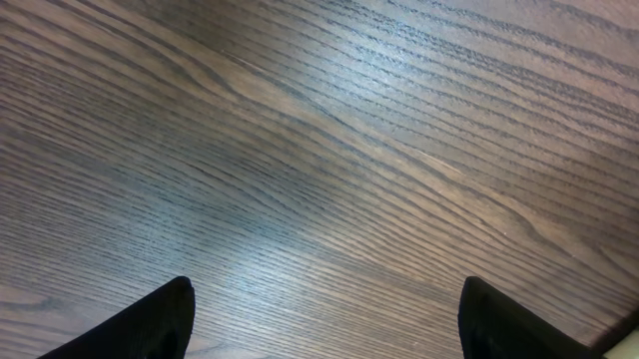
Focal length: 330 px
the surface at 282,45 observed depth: 0.148 metres
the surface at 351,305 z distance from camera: 0.207 metres
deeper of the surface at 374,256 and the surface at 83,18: the surface at 374,256
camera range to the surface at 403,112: 0.166 metres
